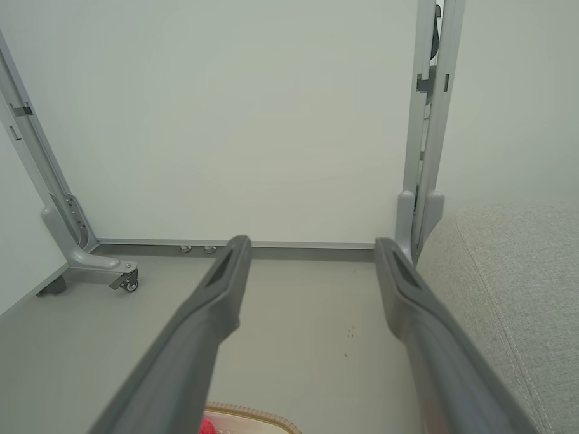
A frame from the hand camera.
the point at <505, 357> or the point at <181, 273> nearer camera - the point at <505, 357>
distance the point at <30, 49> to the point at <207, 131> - 46.8cm
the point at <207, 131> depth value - 78.1cm
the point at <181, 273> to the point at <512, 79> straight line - 96.0cm
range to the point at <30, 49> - 75.3cm
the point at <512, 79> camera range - 60.5cm
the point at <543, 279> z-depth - 30.9cm
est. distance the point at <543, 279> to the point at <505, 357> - 10.0cm
